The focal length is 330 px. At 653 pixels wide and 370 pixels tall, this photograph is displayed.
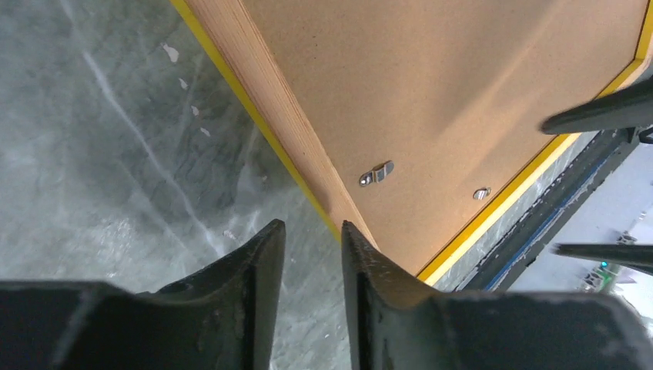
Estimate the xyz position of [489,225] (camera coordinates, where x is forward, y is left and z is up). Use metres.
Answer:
(0.272, -0.134, -0.031)

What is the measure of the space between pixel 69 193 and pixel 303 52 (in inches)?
3.82

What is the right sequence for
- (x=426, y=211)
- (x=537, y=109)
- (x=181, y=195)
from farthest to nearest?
1. (x=537, y=109)
2. (x=426, y=211)
3. (x=181, y=195)

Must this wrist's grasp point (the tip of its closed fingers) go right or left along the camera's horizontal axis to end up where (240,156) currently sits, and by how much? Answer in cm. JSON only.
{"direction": "left", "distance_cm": 3.0}

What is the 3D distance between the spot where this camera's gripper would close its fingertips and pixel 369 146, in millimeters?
50

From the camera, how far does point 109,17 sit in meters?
0.099

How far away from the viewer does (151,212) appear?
13.2 centimetres

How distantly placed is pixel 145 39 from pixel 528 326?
12.4cm

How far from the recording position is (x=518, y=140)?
0.254 meters

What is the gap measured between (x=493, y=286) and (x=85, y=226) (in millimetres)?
399

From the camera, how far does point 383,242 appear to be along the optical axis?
212 mm

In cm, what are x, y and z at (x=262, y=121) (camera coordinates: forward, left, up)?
(12.4, 2.4, 2.5)

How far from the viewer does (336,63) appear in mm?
136

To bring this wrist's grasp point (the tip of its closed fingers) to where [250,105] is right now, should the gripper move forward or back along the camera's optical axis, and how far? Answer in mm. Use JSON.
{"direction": "back", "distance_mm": 30}

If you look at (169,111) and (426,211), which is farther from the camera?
(426,211)

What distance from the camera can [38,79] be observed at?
9.6 cm

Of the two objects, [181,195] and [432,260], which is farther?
[432,260]

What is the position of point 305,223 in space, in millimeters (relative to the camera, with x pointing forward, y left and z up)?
(181, 11, -20)

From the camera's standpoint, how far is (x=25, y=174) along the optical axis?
0.104m

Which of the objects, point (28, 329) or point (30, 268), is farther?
point (30, 268)

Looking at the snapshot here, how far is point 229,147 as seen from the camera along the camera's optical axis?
5.44 inches

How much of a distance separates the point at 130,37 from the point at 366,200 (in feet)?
0.421

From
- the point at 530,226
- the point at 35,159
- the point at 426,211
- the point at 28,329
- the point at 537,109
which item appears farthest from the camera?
the point at 530,226

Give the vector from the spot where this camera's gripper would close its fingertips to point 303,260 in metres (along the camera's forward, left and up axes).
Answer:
(0.045, 0.007, -0.026)

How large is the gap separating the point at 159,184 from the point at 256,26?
6.9 centimetres

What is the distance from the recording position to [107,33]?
10.0cm

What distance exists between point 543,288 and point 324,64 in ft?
1.913
